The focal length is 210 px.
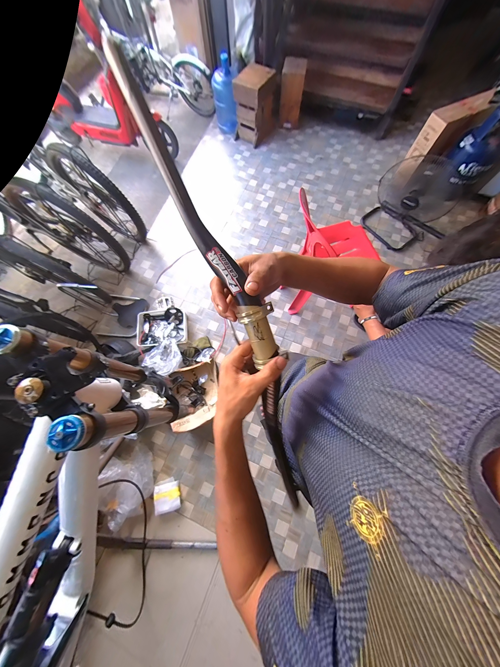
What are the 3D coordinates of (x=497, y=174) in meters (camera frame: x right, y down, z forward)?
(1.912, -1.231, 1.645)

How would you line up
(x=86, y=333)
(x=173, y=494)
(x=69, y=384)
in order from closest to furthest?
1. (x=69, y=384)
2. (x=173, y=494)
3. (x=86, y=333)

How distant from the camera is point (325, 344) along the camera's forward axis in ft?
4.877

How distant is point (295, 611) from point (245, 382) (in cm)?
22.8

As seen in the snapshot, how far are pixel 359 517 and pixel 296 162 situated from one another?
8.647 ft

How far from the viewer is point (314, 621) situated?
0.618ft

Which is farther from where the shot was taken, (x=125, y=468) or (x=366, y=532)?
(x=125, y=468)

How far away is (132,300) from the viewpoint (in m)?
1.617

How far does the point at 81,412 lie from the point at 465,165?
8.464 ft

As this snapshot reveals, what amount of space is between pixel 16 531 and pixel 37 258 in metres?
1.311

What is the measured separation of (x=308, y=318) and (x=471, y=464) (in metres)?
1.440

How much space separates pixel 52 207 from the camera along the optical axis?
124.4 cm

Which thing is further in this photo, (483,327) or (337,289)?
(337,289)

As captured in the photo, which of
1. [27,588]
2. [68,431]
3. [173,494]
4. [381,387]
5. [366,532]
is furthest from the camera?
[173,494]

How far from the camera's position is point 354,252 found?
48.74 inches

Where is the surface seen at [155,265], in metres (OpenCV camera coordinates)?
(-0.770, -0.555, 1.730)

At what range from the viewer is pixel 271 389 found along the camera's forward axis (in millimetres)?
314

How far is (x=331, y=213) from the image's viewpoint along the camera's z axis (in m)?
1.840

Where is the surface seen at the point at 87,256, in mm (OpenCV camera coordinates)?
(-1305, -617, 1707)

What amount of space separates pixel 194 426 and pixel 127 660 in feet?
3.832

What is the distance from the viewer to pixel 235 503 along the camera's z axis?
28.8 centimetres

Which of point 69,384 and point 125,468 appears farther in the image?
point 125,468

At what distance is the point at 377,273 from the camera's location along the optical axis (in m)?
0.377
